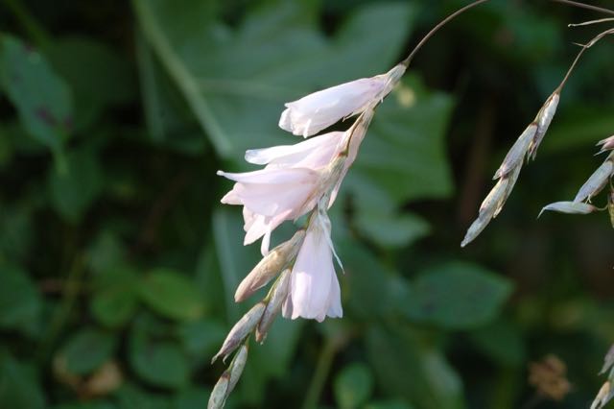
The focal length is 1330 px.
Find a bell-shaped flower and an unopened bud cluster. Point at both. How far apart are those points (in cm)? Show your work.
Bell-shaped flower: pixel (337, 103), depth ~ 38.4 cm
Unopened bud cluster: pixel (512, 168), depth ~ 37.0 cm
Difference across the image ~ 5.2 cm
Depth difference = 38.4 - 37.0 = 1.4 cm
Total distance = sqrt(difference across the image**2 + depth difference**2) = sqrt(5.2**2 + 1.4**2) = 5.4 cm
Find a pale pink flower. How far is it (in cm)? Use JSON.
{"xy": [279, 182], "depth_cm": 37.3}
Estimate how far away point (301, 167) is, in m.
0.377
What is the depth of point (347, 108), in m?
0.385
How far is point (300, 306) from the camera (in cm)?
37.2
